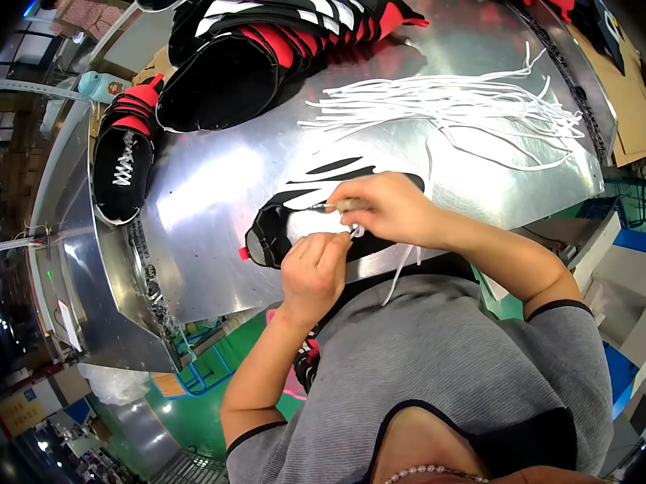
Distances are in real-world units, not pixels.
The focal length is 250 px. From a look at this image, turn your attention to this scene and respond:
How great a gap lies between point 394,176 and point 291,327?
0.220 m

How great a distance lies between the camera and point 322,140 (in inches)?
13.84

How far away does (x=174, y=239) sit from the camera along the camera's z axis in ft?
1.458

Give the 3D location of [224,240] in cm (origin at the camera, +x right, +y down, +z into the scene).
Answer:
(-17.6, -0.4, 41.9)

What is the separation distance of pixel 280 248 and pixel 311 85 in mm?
271

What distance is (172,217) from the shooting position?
44.1 centimetres

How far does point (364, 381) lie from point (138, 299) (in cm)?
53.2

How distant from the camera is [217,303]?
43.5 centimetres

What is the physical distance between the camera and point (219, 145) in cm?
39.9

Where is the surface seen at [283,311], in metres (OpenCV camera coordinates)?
(-0.051, 0.090, 0.309)

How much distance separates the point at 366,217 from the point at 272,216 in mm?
158

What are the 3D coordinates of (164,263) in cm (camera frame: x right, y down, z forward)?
(-34.6, 4.4, 46.1)

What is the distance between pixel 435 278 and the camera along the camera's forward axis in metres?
0.405

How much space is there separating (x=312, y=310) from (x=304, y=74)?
369 mm

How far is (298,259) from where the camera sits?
0.280m

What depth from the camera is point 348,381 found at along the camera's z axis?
199mm

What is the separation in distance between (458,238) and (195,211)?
42.9 centimetres

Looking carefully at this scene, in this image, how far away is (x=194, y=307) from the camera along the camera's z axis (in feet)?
1.472
